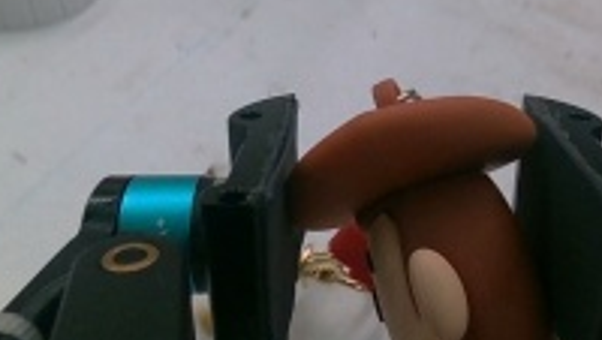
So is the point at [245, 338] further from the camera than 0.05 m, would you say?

yes

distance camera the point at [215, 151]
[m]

approx. 0.202 m

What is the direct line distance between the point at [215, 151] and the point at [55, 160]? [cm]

approx. 4.6 cm

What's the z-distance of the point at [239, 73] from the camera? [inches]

approx. 8.8 in

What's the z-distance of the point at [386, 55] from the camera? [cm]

approx. 23.3 cm

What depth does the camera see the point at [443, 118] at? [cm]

approx. 9.0 cm

